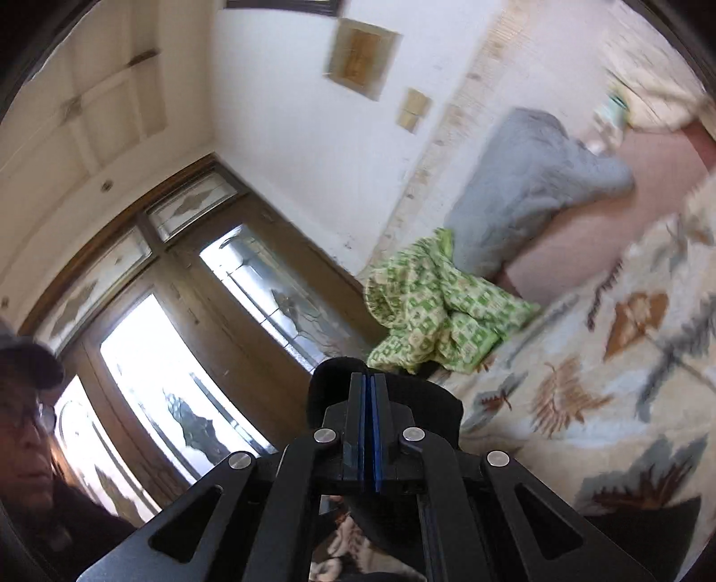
> Please verify whether the lens is less than 1.7m from the point at 215,410.
A) Yes B) No
A)
> Give an estimate of the distance between the point at 215,410 and the point at 253,197.
A) 3.29m B) 2.26m C) 1.55m
C)
> The point at 549,408: less than 0.6m from camera?
A) Yes B) No
A)
> Tell me the distance from the camera to the point at 255,136.
A) 1.49m B) 0.93m C) 3.86m D) 2.40m
A)
> What depth does the camera see the point at 190,278 at?
A) 0.75m B) 1.48m C) 0.37m D) 2.95m
B)
